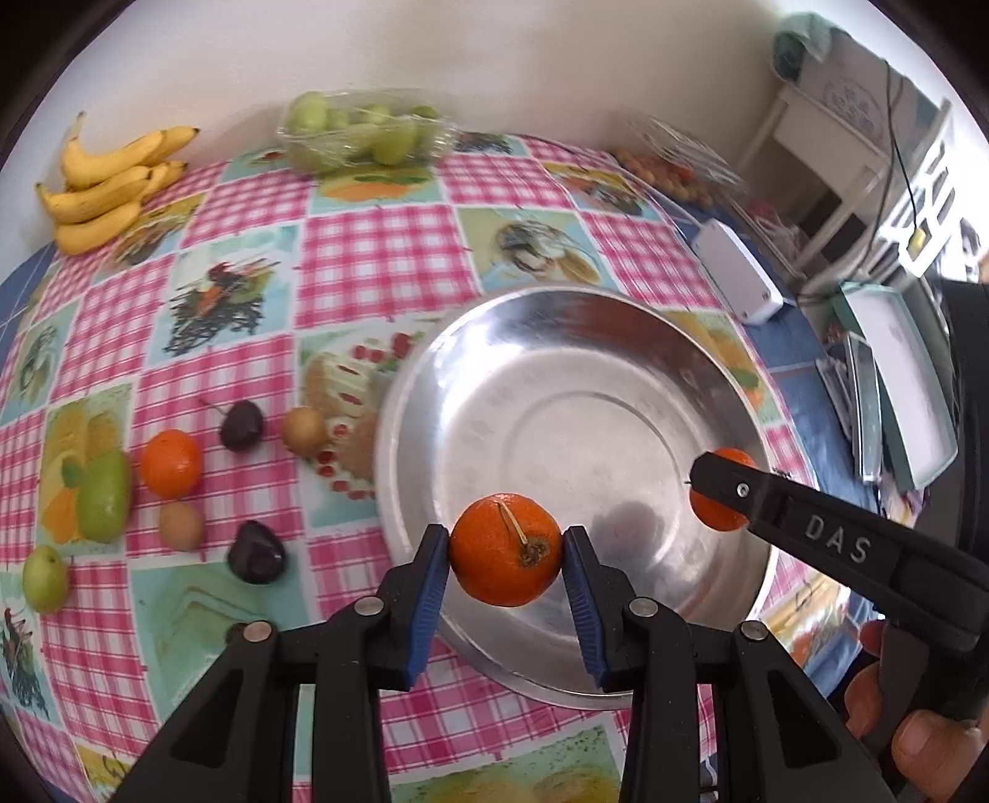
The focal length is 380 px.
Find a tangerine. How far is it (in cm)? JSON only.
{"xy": [499, 564], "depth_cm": 10.3}
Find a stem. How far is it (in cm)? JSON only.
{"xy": [499, 503], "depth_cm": 11.5}
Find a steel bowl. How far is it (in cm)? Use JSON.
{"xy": [564, 397], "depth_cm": 22.5}
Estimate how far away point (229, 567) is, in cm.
13.0
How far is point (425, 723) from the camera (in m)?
0.136
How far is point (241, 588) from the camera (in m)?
0.142
